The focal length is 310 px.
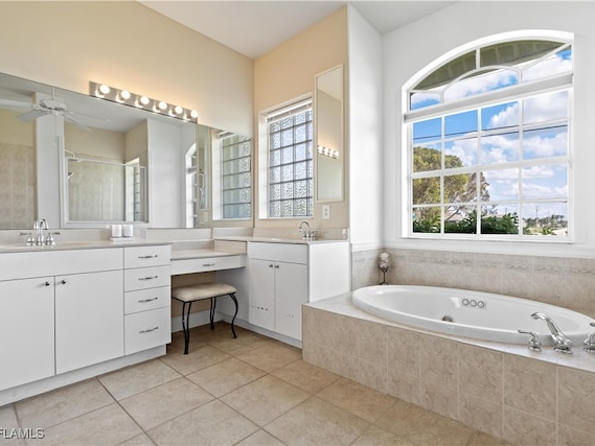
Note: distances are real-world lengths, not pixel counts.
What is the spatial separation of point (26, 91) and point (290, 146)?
2202 mm

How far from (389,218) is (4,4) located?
3.41m

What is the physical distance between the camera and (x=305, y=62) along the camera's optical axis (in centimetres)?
316

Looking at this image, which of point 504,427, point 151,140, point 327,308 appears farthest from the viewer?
point 151,140

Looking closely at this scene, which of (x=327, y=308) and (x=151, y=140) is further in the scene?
(x=151, y=140)

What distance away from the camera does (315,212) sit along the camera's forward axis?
3.05m

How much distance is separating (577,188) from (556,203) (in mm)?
199

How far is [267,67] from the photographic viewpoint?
11.8 ft

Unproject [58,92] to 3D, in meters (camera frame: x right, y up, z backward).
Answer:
(-1.81, 0.99, -2.41)

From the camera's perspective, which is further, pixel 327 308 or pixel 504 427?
pixel 327 308

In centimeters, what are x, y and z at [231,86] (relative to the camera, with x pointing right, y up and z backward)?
(-74, 155, -354)

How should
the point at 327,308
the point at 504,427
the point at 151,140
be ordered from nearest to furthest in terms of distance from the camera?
the point at 504,427 → the point at 327,308 → the point at 151,140

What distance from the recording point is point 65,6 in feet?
8.01

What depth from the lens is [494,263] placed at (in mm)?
2475

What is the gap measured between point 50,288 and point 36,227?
602mm

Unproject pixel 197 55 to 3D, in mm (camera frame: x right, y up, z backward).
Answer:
(-1032, 1729, -3247)

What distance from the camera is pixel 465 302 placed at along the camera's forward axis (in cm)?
240

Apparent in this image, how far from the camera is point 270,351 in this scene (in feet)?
8.33

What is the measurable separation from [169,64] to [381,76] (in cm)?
210

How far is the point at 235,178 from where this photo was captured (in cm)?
358

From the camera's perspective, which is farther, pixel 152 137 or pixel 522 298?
pixel 152 137

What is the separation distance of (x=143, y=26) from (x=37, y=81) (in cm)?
106

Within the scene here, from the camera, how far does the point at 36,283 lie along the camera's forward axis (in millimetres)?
1888
